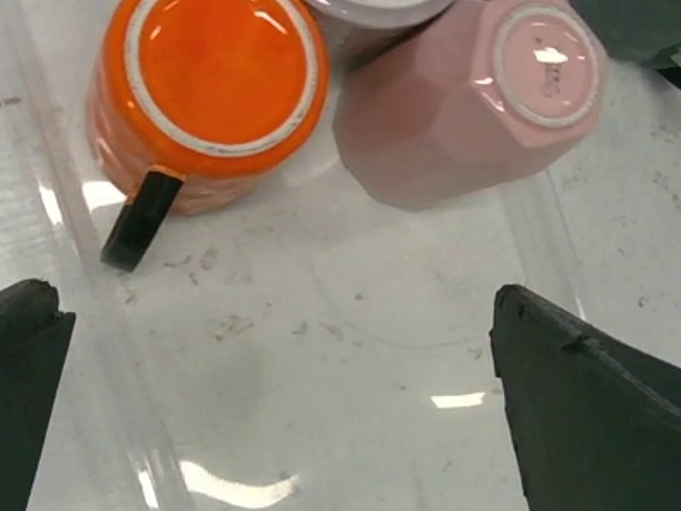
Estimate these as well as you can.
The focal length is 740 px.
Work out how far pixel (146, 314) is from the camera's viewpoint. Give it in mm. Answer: ~330 mm.
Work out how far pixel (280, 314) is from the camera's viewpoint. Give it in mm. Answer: ~352 mm.
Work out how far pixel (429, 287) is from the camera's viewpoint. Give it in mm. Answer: ~381 mm.
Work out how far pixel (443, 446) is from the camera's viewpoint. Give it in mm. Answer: ~379 mm.
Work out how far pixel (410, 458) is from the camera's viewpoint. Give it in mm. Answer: ~373 mm.
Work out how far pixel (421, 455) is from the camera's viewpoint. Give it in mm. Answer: ~375 mm.
